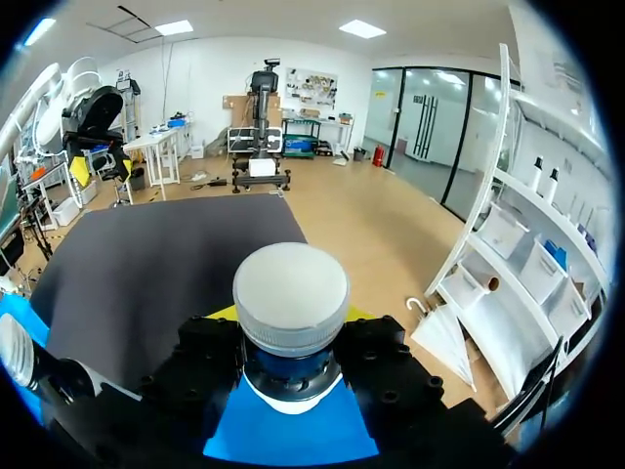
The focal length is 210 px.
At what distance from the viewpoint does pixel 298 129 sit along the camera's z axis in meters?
3.665

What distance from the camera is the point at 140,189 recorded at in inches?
80.16

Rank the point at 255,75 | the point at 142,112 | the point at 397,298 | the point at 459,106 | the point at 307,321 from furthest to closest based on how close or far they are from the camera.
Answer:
the point at 142,112 → the point at 459,106 → the point at 255,75 → the point at 397,298 → the point at 307,321

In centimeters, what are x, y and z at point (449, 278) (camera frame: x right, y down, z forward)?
(100.2, 33.9, 110.4)

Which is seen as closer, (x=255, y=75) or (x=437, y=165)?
(x=255, y=75)

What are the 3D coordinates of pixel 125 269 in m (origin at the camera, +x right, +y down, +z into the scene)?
(-0.330, 0.076, 0.278)

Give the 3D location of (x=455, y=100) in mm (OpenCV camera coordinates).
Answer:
(2340, -1954, 2003)

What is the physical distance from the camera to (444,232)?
2062 millimetres

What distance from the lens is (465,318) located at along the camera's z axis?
34.39 inches

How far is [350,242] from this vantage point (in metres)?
1.739

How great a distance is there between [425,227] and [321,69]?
3.464 m

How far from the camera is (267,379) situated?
0.081m

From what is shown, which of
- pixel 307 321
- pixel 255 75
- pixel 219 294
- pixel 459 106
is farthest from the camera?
pixel 459 106

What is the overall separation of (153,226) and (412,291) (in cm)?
155.7

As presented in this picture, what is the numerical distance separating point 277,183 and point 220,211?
1.921 m

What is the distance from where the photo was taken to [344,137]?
4.112 meters

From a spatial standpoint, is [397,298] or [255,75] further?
[255,75]

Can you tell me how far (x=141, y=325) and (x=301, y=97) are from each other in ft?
13.941

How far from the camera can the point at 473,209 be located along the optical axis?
2.835 ft

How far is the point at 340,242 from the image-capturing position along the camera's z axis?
1.726 meters

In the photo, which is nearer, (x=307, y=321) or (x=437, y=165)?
(x=307, y=321)

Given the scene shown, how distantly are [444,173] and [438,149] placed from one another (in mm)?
414

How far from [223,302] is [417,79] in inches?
164.37
